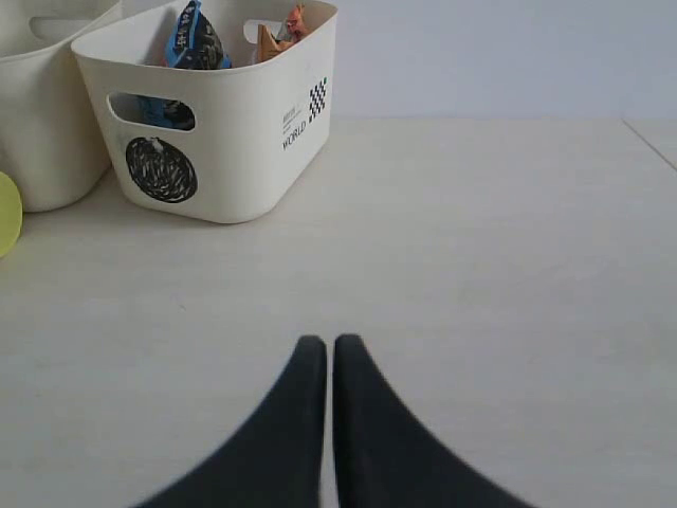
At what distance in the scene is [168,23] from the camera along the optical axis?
1.764ft

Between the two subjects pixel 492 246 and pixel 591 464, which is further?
pixel 492 246

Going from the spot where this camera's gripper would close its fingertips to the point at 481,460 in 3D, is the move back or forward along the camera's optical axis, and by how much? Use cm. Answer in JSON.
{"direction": "forward", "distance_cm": 16.7}

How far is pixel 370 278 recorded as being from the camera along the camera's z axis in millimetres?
409

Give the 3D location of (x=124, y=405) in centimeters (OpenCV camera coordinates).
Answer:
(-12.7, 10.4, 31.5)

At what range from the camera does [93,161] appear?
0.499m

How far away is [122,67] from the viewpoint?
39.0 cm

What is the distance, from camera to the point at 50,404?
31.5 centimetres

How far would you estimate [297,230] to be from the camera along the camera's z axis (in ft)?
1.519

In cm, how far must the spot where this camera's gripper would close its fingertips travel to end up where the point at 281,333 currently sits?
24.8

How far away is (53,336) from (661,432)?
0.387 meters

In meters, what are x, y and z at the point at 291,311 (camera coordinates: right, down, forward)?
(-0.033, 0.058, 0.379)

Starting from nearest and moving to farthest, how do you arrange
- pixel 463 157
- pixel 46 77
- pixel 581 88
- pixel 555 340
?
pixel 555 340 < pixel 46 77 < pixel 463 157 < pixel 581 88

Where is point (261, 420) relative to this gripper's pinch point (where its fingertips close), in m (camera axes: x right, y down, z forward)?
(-0.011, -0.003, -0.040)

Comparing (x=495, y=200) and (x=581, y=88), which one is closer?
(x=495, y=200)

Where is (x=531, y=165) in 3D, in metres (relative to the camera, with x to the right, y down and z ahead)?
(0.208, -0.071, 0.561)

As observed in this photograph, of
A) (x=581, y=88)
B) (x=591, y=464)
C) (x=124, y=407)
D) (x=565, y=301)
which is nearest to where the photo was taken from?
(x=591, y=464)

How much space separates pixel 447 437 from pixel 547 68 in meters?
0.486

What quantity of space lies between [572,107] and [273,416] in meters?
0.669

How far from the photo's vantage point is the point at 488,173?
0.548 m

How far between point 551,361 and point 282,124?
27.7cm

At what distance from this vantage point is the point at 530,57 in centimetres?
61.6

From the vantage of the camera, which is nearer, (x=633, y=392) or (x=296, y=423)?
(x=296, y=423)

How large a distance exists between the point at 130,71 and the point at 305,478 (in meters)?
0.387

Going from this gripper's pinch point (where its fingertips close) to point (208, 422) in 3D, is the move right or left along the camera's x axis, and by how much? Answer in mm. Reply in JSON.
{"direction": "left", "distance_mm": 74}

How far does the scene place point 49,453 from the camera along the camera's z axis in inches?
11.39

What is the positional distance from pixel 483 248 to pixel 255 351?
213 millimetres
